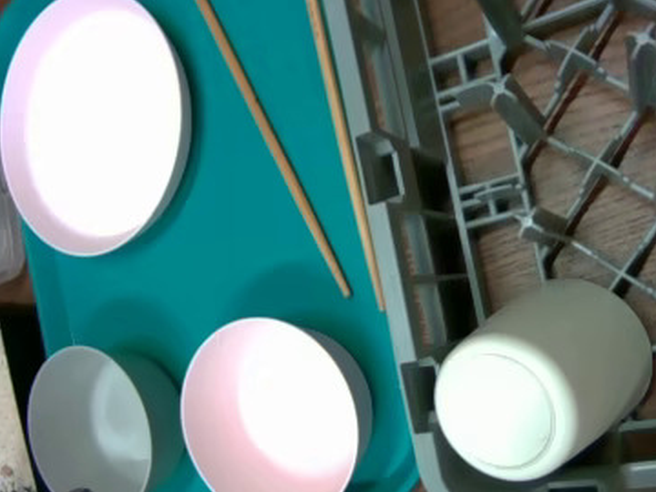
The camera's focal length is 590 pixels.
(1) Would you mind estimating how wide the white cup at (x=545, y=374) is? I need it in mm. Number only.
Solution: 58
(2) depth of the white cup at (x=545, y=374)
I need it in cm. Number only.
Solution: 20.2
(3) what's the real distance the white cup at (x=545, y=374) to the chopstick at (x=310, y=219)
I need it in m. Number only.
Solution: 0.205
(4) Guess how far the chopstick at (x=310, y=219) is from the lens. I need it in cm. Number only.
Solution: 36.4
